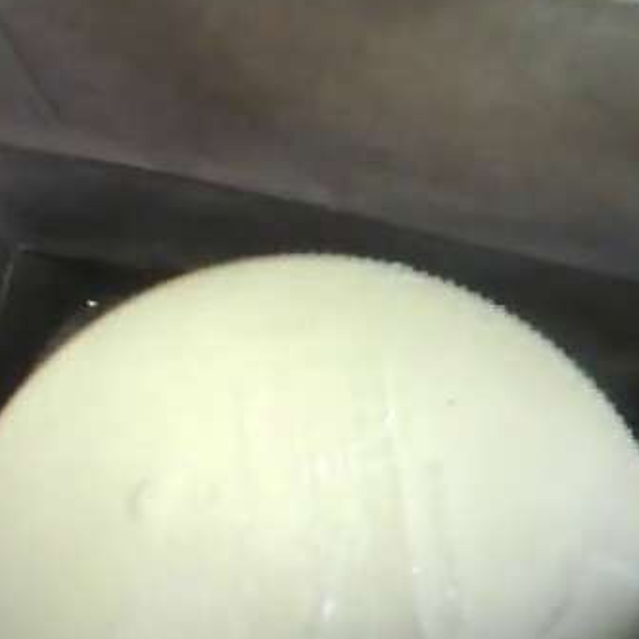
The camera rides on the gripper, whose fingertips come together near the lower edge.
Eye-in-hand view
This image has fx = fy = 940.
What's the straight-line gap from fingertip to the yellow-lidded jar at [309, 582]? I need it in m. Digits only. 0.055
